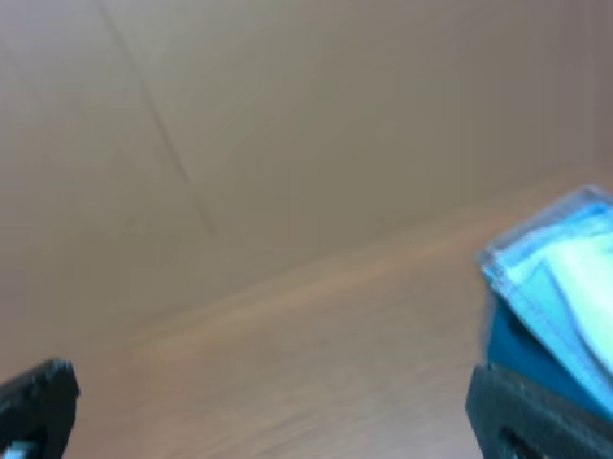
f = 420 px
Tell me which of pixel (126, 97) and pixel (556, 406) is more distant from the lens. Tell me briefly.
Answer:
Probably pixel (126, 97).
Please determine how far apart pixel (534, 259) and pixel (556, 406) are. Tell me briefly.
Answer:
19 inches
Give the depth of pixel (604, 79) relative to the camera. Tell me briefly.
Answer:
Close to 25 inches.
